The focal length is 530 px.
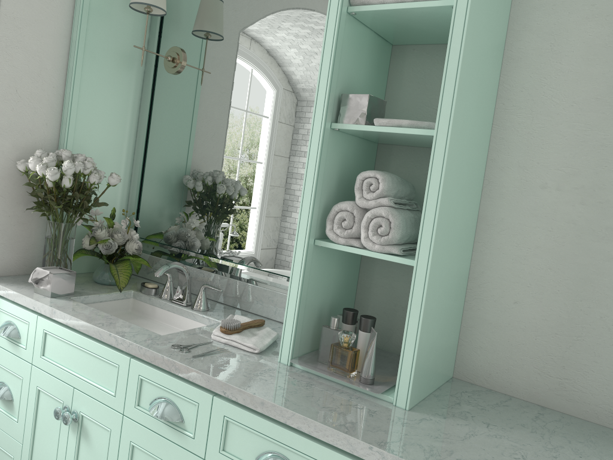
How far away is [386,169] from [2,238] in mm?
1823

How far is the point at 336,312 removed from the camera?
82.9 inches

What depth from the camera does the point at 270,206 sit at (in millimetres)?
2480

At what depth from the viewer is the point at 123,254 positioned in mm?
2706

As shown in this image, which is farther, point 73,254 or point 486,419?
point 73,254

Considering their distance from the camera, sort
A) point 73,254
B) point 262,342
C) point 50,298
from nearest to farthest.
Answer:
point 262,342 → point 50,298 → point 73,254

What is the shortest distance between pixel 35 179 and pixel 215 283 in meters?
0.96

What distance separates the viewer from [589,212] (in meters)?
1.77

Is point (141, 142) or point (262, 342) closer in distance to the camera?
point (262, 342)

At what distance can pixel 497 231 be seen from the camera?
6.32 ft

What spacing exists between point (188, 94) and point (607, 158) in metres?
1.97

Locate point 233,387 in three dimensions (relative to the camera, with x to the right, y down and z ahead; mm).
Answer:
(-225, 554, 1631)

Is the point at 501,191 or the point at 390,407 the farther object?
the point at 501,191

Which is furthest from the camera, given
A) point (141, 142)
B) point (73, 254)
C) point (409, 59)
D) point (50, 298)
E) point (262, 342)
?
point (141, 142)

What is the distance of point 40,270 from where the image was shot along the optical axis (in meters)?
2.32

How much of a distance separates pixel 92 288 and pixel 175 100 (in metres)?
1.06

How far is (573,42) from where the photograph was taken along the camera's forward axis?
5.94 feet

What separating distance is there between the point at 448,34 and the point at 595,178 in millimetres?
714

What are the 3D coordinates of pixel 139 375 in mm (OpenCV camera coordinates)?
(-592, 593, 1877)

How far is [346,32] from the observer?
73.4 inches

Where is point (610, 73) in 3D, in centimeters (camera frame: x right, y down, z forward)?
(100, -44, 175)

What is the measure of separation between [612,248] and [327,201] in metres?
0.96

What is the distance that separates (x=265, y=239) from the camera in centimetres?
249
